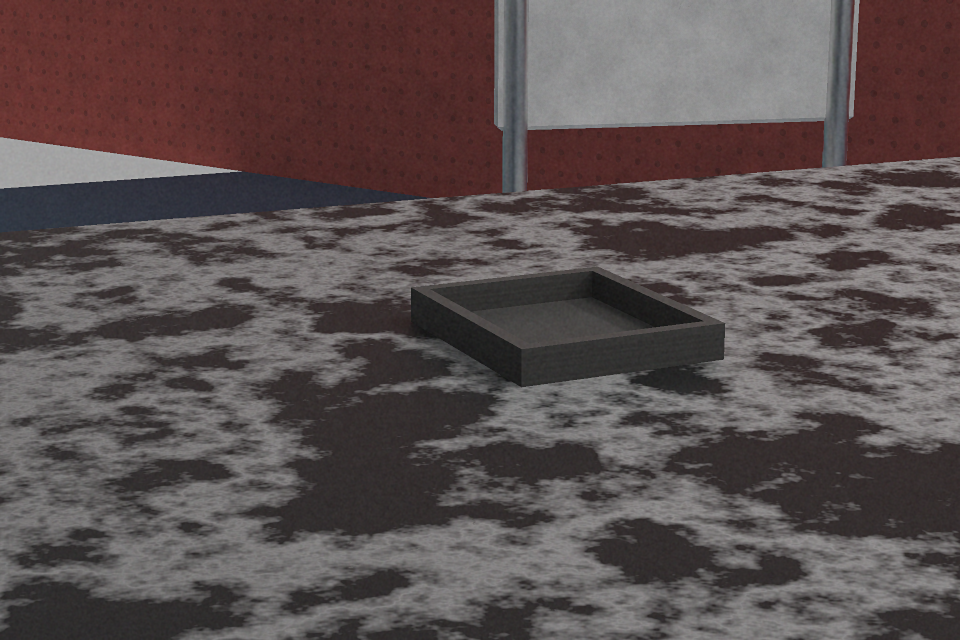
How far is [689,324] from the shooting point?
763 mm

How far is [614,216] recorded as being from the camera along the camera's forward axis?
3.346 ft

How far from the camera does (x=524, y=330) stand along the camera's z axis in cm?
79.7

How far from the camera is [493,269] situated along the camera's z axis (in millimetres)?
909

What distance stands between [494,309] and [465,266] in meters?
0.089

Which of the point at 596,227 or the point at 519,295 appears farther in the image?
the point at 596,227

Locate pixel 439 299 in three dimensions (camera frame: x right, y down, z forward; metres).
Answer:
(-0.016, -0.008, 0.798)

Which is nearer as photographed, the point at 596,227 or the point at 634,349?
the point at 634,349

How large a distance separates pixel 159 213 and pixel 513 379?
413.9 centimetres

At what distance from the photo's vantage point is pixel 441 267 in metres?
0.912

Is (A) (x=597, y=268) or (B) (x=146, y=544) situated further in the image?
(A) (x=597, y=268)

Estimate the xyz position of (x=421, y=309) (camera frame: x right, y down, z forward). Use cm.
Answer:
(-2.4, -0.4, 80.9)

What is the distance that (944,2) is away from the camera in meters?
4.136

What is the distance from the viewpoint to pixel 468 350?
772 mm

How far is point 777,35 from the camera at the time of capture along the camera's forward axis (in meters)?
2.279

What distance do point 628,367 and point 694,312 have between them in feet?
0.149

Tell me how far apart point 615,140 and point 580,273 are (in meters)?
3.835
